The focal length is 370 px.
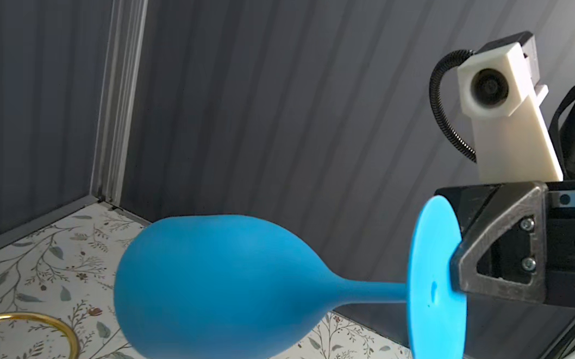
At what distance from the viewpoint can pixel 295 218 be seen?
0.768m

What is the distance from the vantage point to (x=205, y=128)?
2.539 feet

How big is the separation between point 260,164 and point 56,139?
0.329 m

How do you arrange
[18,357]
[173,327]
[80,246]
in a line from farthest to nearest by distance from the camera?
[80,246] > [18,357] > [173,327]

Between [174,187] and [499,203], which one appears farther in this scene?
[174,187]

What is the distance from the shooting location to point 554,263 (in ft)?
0.601

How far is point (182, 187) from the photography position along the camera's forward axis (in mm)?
832

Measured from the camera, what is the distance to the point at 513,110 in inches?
7.34

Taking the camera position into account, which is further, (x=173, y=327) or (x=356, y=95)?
(x=356, y=95)

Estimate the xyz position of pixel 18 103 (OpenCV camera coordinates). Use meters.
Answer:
(-0.370, -0.093, 0.644)

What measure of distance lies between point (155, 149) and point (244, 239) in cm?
70.5

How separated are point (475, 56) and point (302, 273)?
0.494 ft

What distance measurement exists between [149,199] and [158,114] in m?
0.177

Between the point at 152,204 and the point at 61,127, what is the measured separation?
0.208 meters

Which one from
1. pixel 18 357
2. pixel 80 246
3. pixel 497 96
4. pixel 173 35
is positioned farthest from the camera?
pixel 173 35

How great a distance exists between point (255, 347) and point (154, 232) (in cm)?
6.6

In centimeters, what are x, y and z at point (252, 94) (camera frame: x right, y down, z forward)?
(-5.4, -13.9, 72.2)

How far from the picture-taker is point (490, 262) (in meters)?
0.194

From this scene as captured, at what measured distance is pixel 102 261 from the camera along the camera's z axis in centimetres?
68.1

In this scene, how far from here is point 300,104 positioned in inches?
27.45

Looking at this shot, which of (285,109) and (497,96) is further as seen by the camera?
(285,109)

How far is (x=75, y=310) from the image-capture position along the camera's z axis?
585 mm

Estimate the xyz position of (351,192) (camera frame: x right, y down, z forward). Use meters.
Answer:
(0.128, 0.025, 0.712)
